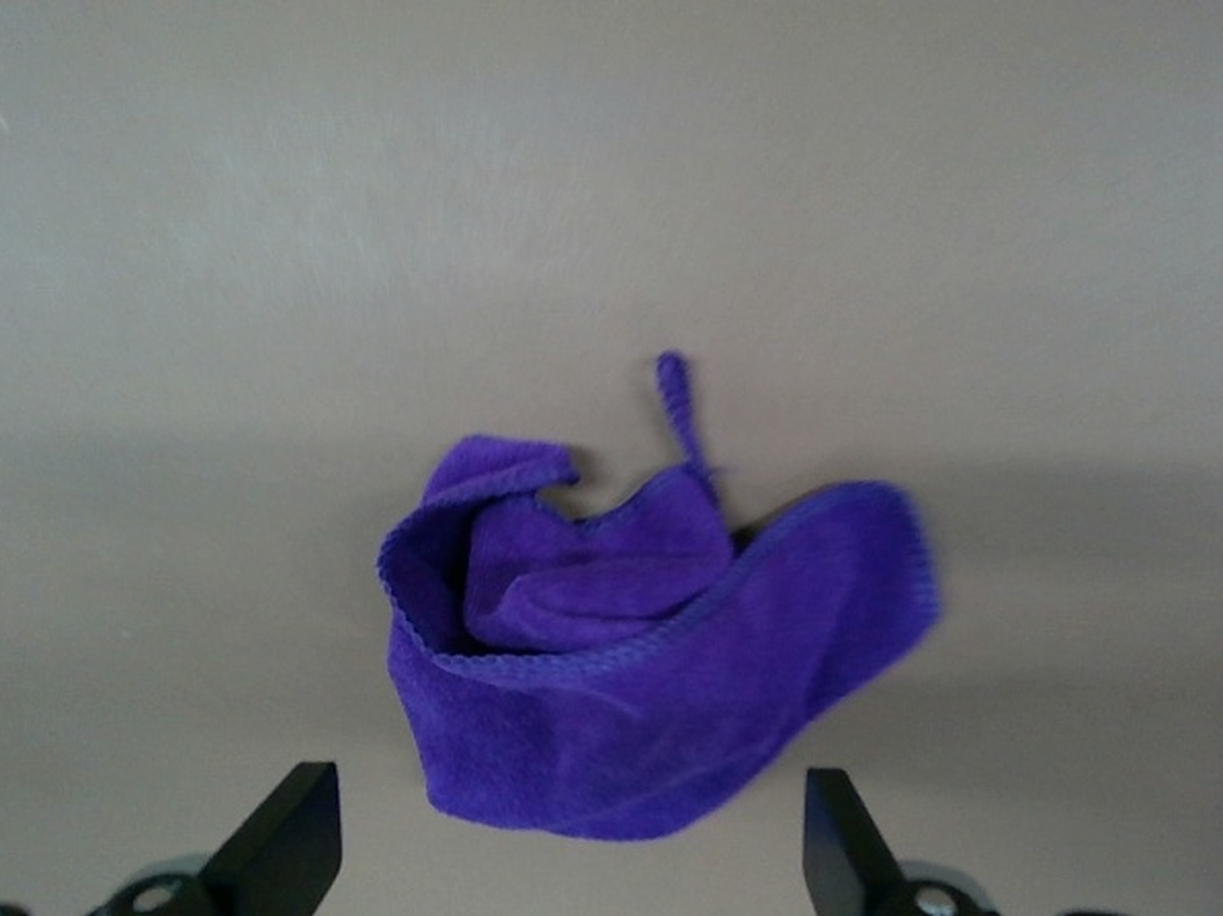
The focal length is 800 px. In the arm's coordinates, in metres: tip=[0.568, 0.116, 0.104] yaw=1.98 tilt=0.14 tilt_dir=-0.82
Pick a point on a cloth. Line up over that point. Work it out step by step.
Cloth: pixel (601, 671)
Where the gripper would land: (611, 694)
Offset right in the image ≈ -0.001 m
Offset up in the image ≈ 0.007 m
Image right, in the arm's axes = (cos(yaw), sin(yaw)) = (cos(1.98), sin(1.98)) = (-0.398, 0.917)
Image up, in the arm's axes = (-sin(yaw), cos(yaw)) = (-0.917, -0.398)
Move = offset right × image right + offset up × image up = -0.001 × (-0.398, 0.917) + 0.007 × (-0.917, -0.398) = (-0.006, -0.004) m
Target = tip + move = (0.568, 0.116) + (-0.006, -0.004) = (0.562, 0.112) m
Length of the move = √((-0.006)² + (-0.004)²) = 0.007 m
Lined up to begin with (within 0.02 m)? 0.007 < 0.02, so yes
